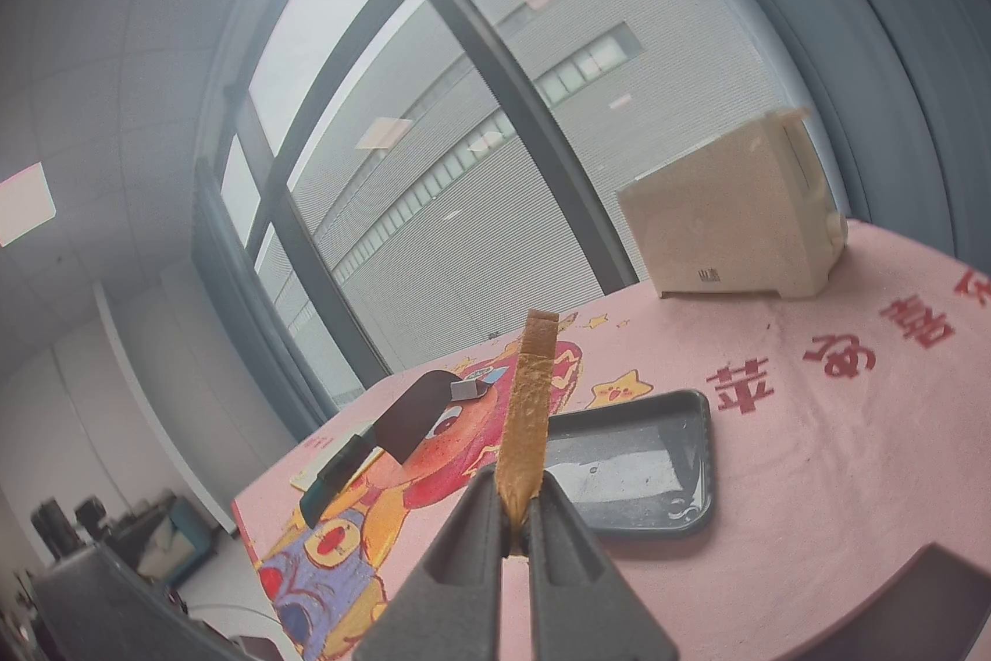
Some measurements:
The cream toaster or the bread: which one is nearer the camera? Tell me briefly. The bread.
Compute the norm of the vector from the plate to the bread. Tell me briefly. Straight line: 13.9 cm.
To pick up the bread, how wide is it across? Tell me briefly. Close to 1.2 cm.
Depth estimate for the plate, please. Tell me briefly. Somewhere near 18.0 cm.
